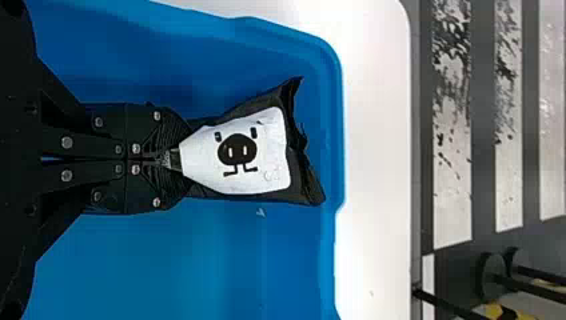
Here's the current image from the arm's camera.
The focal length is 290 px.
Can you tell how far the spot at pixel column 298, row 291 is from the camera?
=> Roughly 0.223 m.
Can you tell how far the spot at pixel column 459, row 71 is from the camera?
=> Roughly 1.773 m.
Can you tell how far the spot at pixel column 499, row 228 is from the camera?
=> Roughly 2.028 m.
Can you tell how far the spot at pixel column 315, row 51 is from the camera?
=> Roughly 0.198 m.
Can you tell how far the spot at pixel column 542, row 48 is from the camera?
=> Roughly 2.384 m.
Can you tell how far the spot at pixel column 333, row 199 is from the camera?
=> Roughly 0.207 m.
